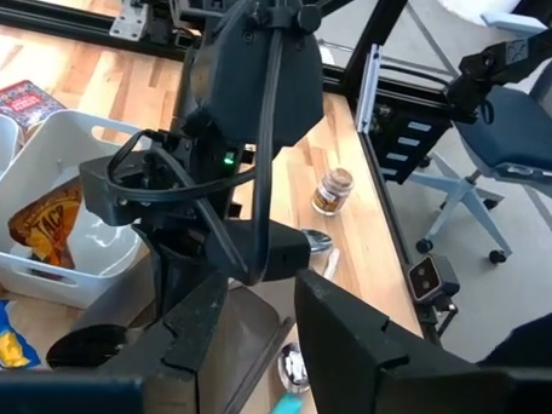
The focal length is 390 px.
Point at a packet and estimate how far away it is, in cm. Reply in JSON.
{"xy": [42, 222], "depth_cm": 32.6}
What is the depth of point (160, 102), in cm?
61.1
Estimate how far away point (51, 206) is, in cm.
32.6
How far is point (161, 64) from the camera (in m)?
0.679
